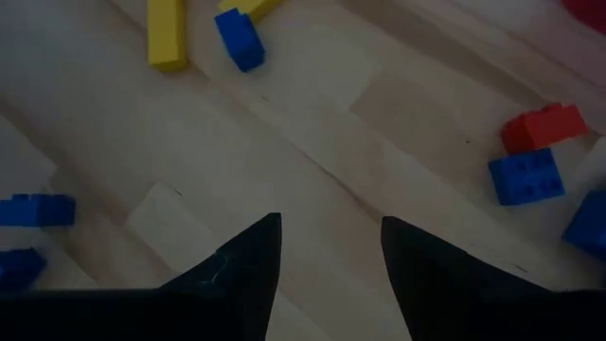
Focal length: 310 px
required jaw opening for the red block located at (542, 125): 23 millimetres.
the blue block located at (239, 39) to the yellow bar located at (168, 33) straight line: 69 millimetres.
the blue block located at (239, 39) depth estimate: 216 millimetres.
greater camera distance (the red block located at (542, 125), the yellow bar): The yellow bar.
